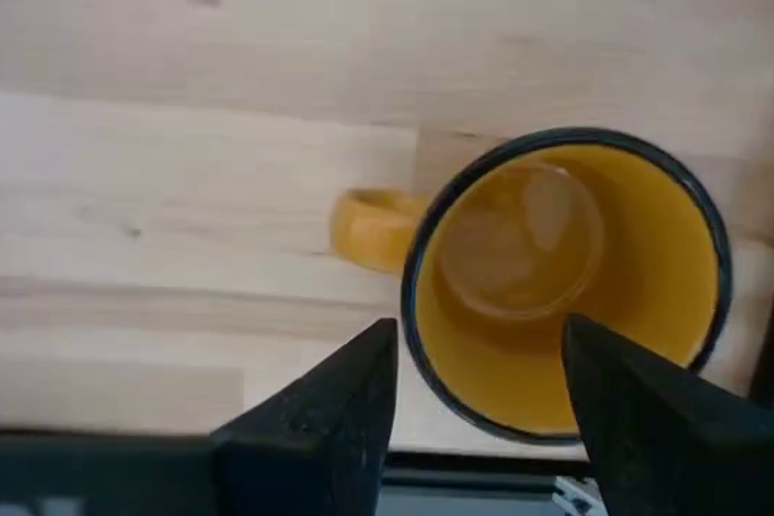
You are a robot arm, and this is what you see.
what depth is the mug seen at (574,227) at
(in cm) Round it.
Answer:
I'd estimate 23 centimeters.
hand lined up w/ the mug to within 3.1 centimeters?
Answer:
no
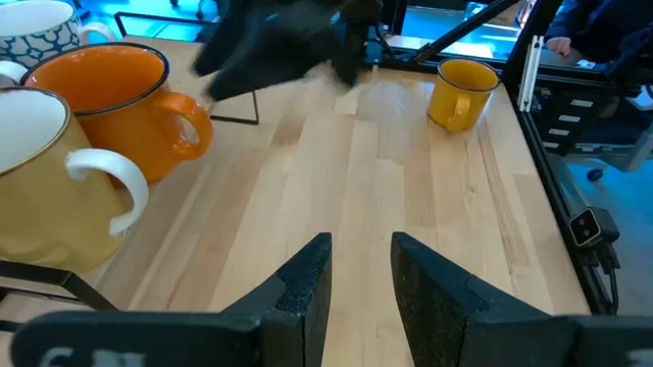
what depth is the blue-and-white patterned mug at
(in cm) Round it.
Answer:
I'd estimate 30 centimeters.
